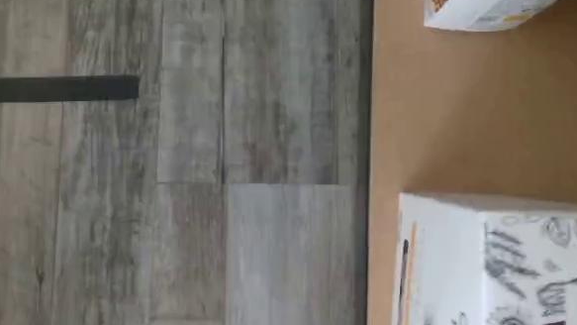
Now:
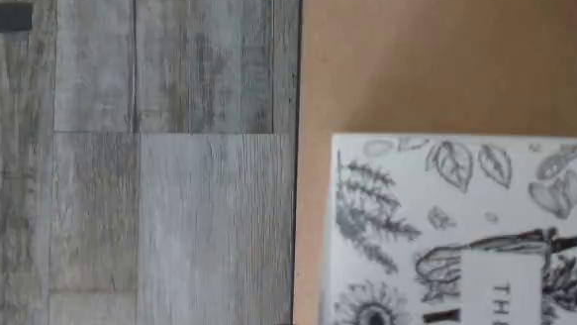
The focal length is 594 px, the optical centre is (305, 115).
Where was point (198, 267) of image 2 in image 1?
[275, 298]
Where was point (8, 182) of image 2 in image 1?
[116, 226]
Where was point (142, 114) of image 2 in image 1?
[228, 168]
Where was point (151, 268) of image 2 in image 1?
[236, 298]
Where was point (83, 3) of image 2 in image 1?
[181, 76]
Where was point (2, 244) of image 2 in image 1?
[111, 278]
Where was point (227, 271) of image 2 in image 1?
[299, 302]
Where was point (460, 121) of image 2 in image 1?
[502, 178]
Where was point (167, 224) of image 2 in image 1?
[249, 261]
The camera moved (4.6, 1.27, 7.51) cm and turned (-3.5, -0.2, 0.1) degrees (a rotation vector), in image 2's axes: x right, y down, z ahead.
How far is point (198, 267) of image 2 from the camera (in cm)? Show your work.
Match in image 1: (275, 298)
Lens distortion: small
Without the rotation = (275, 298) rotated by (3.5, 0.2, -0.1) degrees = (278, 259)
Shift in x = 278 - 198 = 80 px
Pixels from centre = 278 - 305 = -27 px
Depth = (focal length × move right - pixels from centre × move ahead) / shift = (594 × 4.6 - (-27) × 7.51) / 80 = (2732.4 - (-202.77)) / 80 = 2935.17 / 80 = 36.7 cm
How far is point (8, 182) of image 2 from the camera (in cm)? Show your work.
Match in image 1: (116, 226)
Lens distortion: small
Without the rotation = (116, 226) rotated by (3.5, 0.2, -0.1) degrees = (120, 189)
Shift in x = 120 - 8 = 112 px
Pixels from centre = 120 - 305 = -185 px
Depth = (focal length × move right - pixels from centre × move ahead) / shift = (594 × 4.6 - (-185) × 7.51) / 112 = (2732.4 - (-1389.35)) / 112 = 4121.75 / 112 = 36.8 cm
